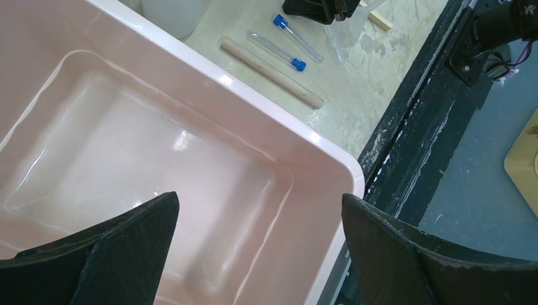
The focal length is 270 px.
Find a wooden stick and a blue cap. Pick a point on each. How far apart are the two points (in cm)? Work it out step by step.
Wooden stick: pixel (230, 46), depth ≈ 33.0 cm
Blue cap: pixel (279, 21), depth ≈ 35.4 cm
Gap in the image plane ≈ 7.2 cm
Depth gap = 35.4 − 33.0 = 2.4 cm
Distance = √(gap in the image plane² + depth gap²) = √(7.2² + 2.4²) = 7.6 cm
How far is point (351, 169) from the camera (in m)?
0.22
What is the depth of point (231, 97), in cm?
20.3
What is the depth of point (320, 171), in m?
0.26
